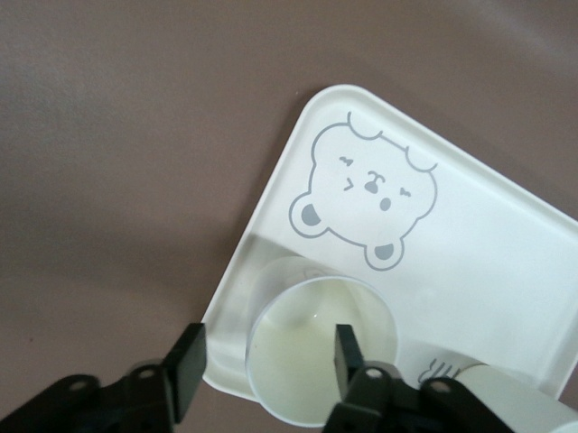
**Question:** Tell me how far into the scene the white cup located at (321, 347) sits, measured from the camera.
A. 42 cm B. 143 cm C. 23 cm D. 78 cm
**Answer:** C

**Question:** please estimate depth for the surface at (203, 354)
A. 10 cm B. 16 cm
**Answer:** B

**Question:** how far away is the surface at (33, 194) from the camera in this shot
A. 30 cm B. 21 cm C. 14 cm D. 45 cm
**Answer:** B

